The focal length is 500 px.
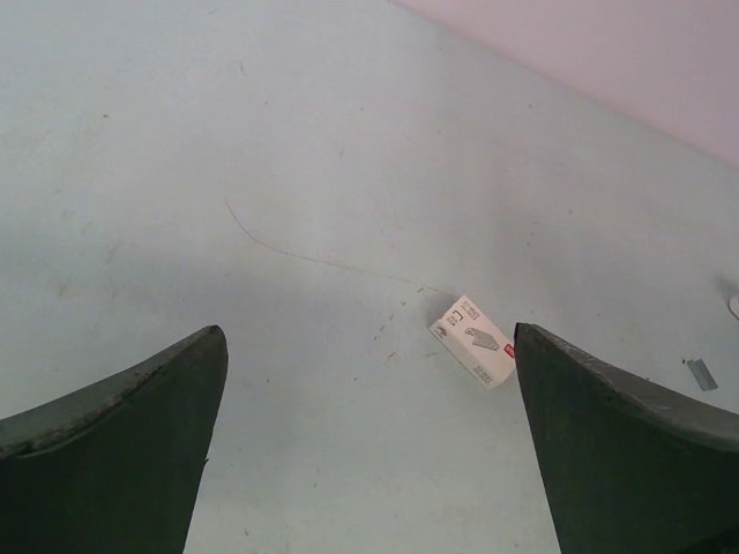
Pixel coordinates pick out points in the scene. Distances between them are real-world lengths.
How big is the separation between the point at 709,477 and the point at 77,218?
11.54 inches

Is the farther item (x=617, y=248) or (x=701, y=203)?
(x=701, y=203)

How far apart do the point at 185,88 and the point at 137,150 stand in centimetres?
7.5

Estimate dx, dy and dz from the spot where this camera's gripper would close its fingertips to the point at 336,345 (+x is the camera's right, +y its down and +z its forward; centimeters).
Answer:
(-1.9, 2.1, 13.7)

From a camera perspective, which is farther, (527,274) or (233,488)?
(527,274)

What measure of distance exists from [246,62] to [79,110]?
0.460 feet

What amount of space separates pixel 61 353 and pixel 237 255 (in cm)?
10.4

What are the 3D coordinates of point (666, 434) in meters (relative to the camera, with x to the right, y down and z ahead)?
(0.044, 0.023, 0.072)

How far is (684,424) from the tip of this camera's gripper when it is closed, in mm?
89

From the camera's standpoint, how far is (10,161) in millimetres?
272

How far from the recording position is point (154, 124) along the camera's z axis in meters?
0.327

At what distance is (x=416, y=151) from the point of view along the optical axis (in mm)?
422

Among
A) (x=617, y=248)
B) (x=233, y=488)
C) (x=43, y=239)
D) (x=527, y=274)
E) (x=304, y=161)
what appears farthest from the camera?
(x=617, y=248)

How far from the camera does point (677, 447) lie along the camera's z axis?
7.0 centimetres

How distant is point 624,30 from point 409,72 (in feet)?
0.930

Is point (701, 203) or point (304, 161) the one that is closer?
point (304, 161)

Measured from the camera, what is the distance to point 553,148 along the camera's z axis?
1.719 ft

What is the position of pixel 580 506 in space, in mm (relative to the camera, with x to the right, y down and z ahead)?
(44, 48, 103)

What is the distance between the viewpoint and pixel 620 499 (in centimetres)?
8.6

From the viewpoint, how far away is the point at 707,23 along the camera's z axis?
22.06 inches

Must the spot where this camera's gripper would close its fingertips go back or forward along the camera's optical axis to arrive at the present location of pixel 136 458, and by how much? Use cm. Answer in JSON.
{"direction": "back", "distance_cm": 5.6}

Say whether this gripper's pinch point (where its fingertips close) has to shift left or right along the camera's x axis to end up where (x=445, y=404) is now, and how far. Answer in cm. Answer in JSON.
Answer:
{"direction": "right", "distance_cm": 4.4}

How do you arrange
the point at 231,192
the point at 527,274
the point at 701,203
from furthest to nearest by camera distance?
the point at 701,203
the point at 527,274
the point at 231,192

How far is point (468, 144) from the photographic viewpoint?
18.10 inches

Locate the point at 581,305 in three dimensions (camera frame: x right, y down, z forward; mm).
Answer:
(169, 23, 393)

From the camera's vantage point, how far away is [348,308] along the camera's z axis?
0.998 feet
